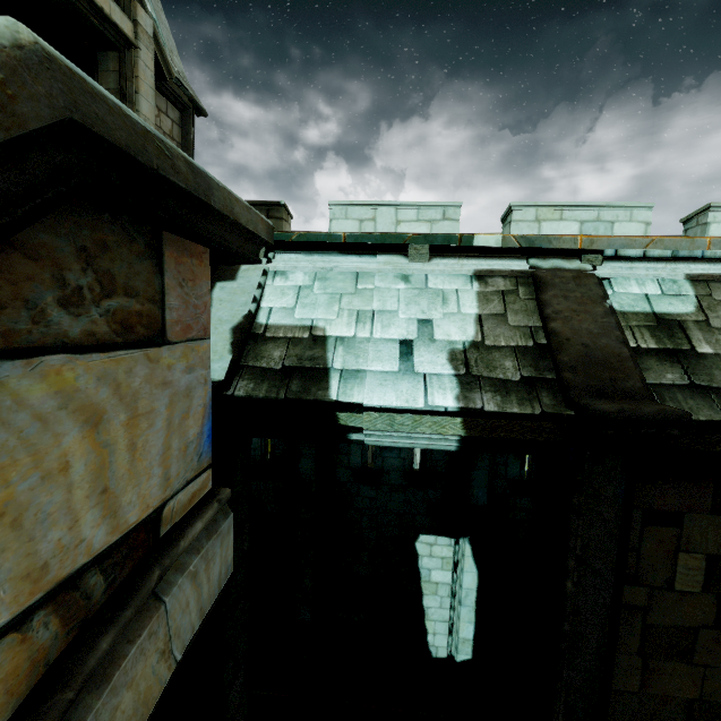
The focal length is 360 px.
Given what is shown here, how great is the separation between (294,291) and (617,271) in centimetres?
351

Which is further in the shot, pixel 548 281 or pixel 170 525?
pixel 548 281

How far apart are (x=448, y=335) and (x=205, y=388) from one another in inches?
92.7

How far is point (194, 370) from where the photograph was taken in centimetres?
201

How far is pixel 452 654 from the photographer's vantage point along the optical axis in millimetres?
7708

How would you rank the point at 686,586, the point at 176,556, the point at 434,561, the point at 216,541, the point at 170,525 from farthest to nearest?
the point at 434,561 > the point at 686,586 > the point at 216,541 > the point at 170,525 > the point at 176,556

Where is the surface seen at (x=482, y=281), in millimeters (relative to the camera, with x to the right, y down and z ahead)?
(1331, -867, 3943)

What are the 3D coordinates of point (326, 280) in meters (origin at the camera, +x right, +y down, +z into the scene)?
(-0.38, -0.91, 4.08)

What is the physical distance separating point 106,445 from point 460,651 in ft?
29.3

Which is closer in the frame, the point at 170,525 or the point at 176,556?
the point at 176,556

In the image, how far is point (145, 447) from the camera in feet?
5.37

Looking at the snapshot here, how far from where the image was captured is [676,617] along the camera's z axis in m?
3.44

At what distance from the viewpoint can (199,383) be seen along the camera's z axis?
2.08 m

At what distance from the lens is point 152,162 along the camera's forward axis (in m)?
1.37

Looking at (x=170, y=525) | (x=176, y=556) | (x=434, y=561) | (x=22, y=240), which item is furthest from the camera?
(x=434, y=561)

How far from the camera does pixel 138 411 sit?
1.58m

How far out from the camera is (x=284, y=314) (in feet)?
12.7

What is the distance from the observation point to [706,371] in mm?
3236

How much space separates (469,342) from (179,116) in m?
9.98

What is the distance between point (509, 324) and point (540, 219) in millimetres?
4250

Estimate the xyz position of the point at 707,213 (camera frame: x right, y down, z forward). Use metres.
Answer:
(6.24, -2.65, 6.51)

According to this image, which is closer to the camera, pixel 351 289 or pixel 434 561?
pixel 351 289

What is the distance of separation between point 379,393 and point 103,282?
7.42ft
